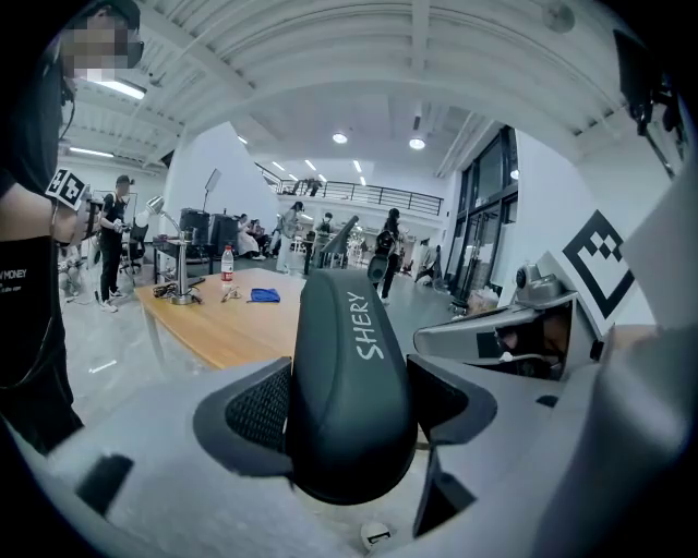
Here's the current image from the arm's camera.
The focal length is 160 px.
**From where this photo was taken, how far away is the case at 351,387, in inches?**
around 2.6 inches

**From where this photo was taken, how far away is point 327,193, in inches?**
around 250.1 inches

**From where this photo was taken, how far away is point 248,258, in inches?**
around 160.8 inches

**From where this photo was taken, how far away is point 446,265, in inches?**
around 211.2 inches

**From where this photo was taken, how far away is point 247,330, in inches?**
around 19.5 inches

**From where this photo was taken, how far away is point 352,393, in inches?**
around 2.6 inches

